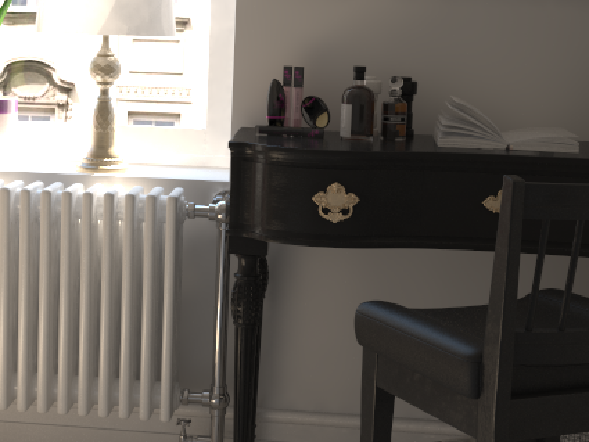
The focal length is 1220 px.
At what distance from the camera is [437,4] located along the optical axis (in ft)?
9.07

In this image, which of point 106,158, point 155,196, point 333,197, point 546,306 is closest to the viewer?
point 546,306

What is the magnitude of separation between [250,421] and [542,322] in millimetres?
732

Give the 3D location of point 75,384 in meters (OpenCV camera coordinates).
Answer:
(-0.51, 0.38, 2.81)

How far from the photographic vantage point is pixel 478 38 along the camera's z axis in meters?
2.77

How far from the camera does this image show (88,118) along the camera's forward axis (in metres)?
3.08

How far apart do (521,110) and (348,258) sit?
512mm

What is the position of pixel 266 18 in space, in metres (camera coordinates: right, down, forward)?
(-0.06, -0.46, 2.78)

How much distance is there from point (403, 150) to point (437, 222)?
16 cm

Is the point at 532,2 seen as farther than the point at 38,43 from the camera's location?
No

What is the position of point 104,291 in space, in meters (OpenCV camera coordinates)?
(-0.43, 0.16, 2.73)

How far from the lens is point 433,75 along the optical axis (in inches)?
110

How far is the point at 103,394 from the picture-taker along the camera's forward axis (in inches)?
109

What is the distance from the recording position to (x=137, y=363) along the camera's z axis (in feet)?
9.43

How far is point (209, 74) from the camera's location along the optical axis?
3.04 m

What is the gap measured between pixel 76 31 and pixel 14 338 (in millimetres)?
735

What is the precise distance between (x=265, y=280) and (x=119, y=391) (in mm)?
415

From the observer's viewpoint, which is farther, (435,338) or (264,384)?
(264,384)

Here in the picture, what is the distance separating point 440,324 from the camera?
2.01 meters

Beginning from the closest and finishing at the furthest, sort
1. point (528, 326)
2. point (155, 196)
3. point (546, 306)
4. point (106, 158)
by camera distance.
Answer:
point (528, 326), point (546, 306), point (155, 196), point (106, 158)

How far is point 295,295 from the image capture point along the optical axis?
113 inches

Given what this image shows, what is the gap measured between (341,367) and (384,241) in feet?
1.82

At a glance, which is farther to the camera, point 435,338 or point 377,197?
point 377,197
